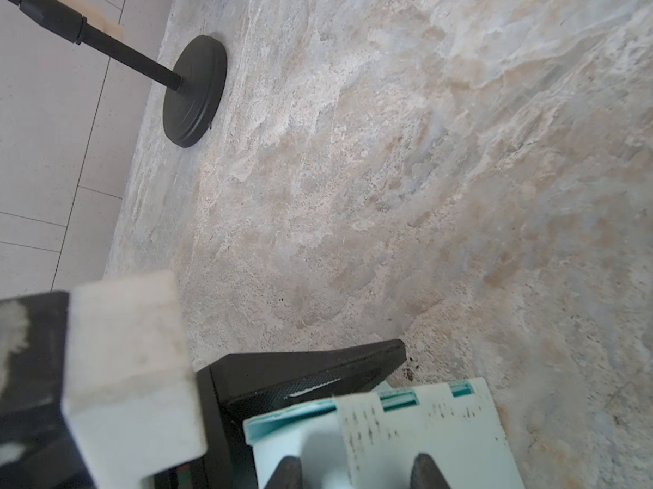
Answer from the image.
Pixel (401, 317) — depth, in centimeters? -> ~19.7 cm
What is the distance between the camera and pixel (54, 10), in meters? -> ~0.343 m
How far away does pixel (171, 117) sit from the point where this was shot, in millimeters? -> ~435 mm
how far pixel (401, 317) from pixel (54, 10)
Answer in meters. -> ~0.381 m
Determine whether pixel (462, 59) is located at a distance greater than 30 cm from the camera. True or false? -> false
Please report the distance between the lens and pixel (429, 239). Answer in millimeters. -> ~195 mm
